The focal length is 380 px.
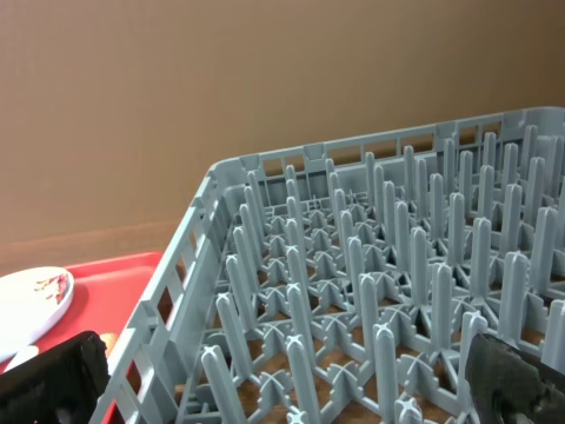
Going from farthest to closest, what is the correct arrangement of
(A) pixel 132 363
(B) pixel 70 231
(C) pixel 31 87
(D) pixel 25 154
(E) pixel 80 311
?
(B) pixel 70 231
(D) pixel 25 154
(C) pixel 31 87
(E) pixel 80 311
(A) pixel 132 363

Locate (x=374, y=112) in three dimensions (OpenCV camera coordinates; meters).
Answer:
(0.137, -0.148, 0.566)

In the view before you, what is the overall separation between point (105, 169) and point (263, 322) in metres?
0.41

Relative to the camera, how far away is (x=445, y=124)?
1.763 ft

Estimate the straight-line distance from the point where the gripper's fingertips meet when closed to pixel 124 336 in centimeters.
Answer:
18.9

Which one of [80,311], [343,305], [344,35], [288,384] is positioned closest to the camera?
[288,384]

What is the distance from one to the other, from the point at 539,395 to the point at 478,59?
569 mm

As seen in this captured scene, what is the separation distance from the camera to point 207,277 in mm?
404

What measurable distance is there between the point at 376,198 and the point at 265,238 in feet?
0.51

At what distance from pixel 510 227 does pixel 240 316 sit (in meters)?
0.28

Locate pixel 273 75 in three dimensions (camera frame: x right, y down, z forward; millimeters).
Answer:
(-13, -196, 550)

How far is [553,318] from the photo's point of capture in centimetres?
22.1

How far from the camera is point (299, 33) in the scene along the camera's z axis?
523 mm

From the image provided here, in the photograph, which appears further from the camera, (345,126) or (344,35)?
(345,126)

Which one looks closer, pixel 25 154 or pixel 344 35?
pixel 344 35

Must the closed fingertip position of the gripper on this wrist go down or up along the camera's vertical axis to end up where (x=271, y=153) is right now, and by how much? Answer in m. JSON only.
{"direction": "up", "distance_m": 0.119}

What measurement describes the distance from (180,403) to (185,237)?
14.6 cm

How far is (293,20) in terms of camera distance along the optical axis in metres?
0.52

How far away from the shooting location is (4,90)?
57.3 centimetres

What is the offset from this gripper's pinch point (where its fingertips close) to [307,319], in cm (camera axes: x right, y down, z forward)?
(2.2, 6.3, 25.1)

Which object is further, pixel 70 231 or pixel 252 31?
pixel 70 231

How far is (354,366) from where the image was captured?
286mm

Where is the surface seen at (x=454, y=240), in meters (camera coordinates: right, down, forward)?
(0.174, 0.029, 0.382)

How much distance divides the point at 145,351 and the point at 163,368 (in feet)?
0.10

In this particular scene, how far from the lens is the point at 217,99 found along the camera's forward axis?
1.864 ft

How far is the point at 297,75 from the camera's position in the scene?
549 mm

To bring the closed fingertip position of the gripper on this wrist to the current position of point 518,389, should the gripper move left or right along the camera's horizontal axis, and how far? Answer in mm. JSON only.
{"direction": "right", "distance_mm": 46}
